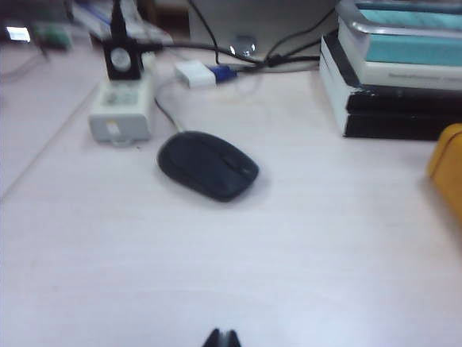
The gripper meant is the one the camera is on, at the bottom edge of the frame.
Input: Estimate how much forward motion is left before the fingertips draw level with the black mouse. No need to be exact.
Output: 23 cm.
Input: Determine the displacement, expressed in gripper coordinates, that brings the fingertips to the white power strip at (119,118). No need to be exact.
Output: 13 cm to the left, then 3 cm down, then 28 cm forward.
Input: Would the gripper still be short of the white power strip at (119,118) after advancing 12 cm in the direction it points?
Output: Yes.
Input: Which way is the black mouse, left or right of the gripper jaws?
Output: Left.
